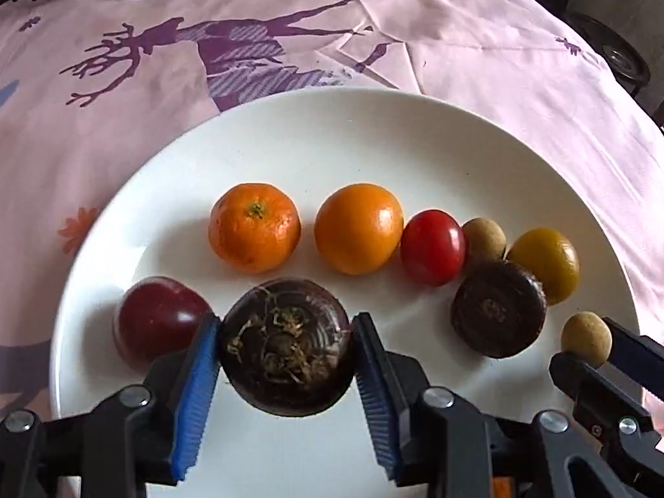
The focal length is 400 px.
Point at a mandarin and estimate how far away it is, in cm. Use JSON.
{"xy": [254, 227], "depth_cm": 15.4}
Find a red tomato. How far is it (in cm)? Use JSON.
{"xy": [433, 247], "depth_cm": 15.6}
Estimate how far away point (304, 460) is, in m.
0.135
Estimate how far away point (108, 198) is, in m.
0.194
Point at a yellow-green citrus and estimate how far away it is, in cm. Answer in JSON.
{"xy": [547, 263], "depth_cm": 14.2}
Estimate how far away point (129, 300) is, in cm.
13.0
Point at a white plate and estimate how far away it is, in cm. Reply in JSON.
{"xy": [387, 121], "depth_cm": 19.6}
